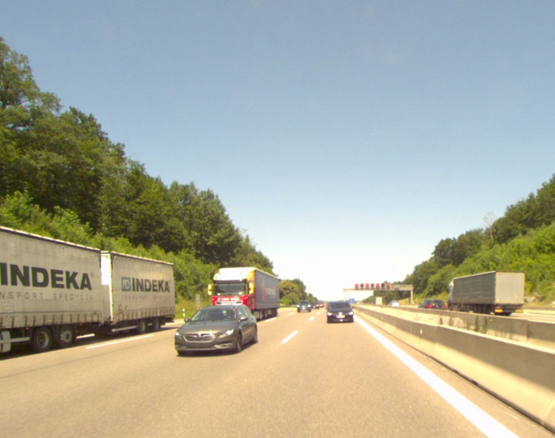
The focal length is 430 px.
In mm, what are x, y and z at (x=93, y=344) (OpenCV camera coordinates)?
(-7589, 5387, 18508)

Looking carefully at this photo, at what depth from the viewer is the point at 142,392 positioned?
26.5ft

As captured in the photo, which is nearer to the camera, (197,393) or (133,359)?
(197,393)

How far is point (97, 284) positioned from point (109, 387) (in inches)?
435

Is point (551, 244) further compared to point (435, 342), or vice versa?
point (551, 244)

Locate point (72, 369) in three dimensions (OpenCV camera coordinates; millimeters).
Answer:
(-5363, 4058, 11701)

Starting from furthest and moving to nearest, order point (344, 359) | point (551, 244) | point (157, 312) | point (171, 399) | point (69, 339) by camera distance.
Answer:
point (551, 244) → point (157, 312) → point (69, 339) → point (344, 359) → point (171, 399)

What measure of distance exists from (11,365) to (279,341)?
874cm

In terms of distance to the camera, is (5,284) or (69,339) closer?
(5,284)

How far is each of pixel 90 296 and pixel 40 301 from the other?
3053 mm

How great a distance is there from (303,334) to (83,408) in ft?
44.5

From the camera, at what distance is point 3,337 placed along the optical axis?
45.0 ft

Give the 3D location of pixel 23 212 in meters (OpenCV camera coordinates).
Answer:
(-23.71, -0.01, 45.41)

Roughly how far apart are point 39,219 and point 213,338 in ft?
142

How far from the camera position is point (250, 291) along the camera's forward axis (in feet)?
96.3

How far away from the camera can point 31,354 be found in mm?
15131

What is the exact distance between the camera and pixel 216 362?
1157 cm

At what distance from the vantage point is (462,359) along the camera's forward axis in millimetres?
7757

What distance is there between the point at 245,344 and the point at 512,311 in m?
28.2

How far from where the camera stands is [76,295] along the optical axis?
17428 millimetres

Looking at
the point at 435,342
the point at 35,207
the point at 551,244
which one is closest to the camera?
the point at 435,342

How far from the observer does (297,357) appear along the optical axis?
39.1ft

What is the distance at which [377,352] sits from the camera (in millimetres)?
12378
